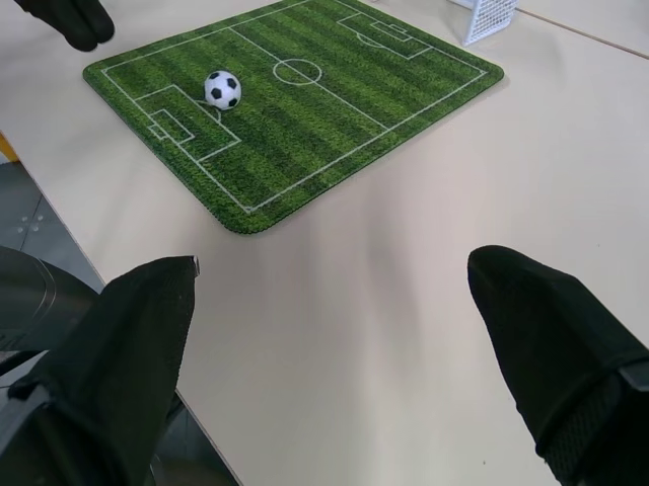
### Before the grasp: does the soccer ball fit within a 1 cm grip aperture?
no

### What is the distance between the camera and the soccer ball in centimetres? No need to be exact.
Seen from the camera, the soccer ball lies at a depth of 25 cm.

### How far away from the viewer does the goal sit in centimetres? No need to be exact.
Along the camera's viewing axis, the goal is 33 cm out.

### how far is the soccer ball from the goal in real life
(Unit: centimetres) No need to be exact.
The actual distance between the goal and the soccer ball is close to 23 cm.

